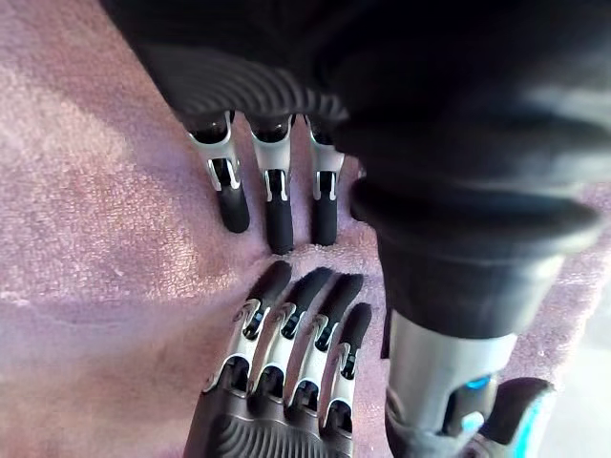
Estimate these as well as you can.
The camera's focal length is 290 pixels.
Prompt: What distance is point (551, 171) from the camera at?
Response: 4.4 cm

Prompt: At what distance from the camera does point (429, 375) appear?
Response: 6.0 cm

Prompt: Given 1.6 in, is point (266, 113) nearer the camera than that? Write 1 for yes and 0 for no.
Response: 0

